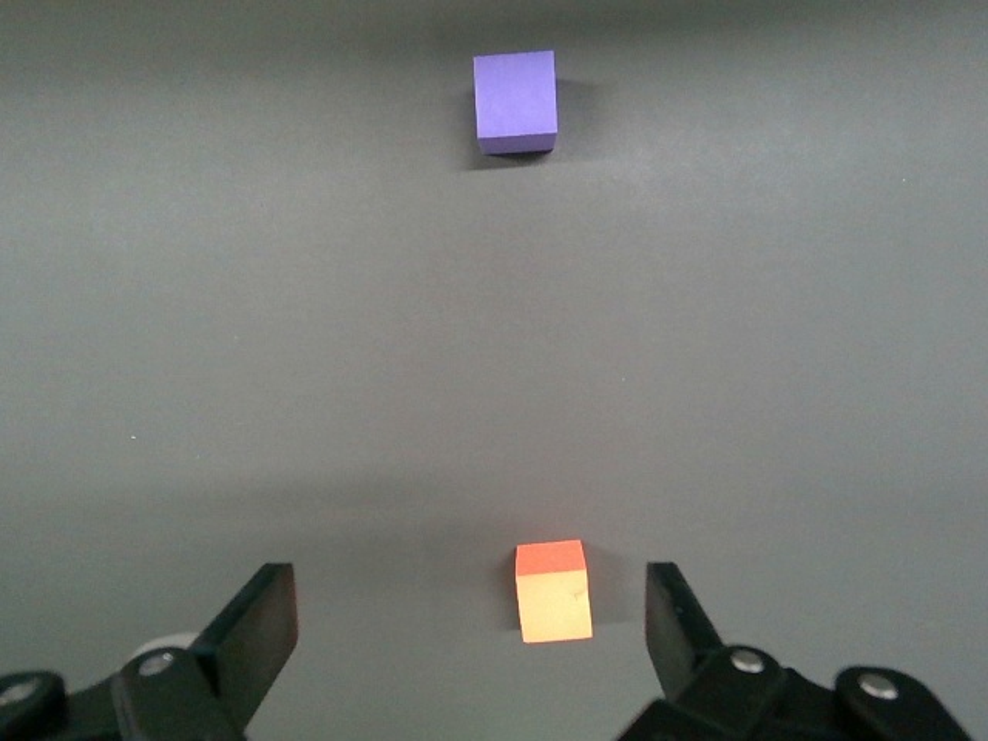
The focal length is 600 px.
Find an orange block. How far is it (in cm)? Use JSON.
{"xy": [551, 593], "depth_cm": 51.6}
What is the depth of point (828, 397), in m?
0.539
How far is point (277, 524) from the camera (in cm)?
57.6
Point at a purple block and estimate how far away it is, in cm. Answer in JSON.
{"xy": [516, 101], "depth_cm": 46.1}
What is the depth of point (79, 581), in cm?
59.2
